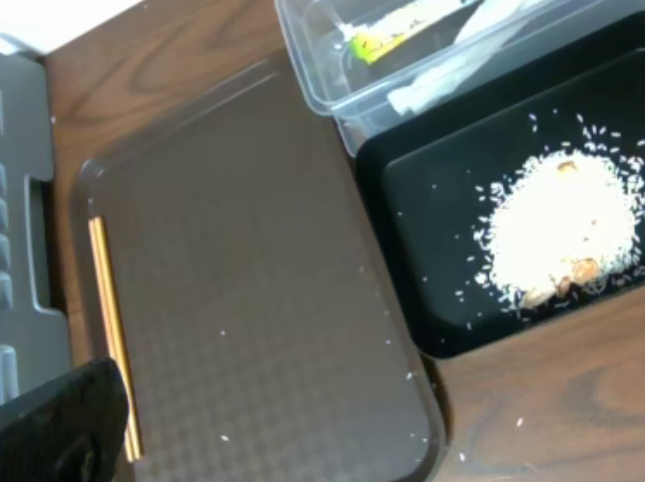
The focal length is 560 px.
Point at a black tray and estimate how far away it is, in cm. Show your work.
Position in the image: (628, 78)
Endpoints: (524, 66), (612, 295)
Apparent span = √((612 - 524)² + (295 - 66)²) = 245 px
Real span ≈ 19.1 cm
Depth = focal length × real span / apparent span = 560 × 19.1 / 245 = 43.7 cm
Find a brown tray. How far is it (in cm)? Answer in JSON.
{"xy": [293, 429], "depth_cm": 46.0}
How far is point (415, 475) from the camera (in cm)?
42.0
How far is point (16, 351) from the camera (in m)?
0.500
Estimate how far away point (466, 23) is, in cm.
48.6
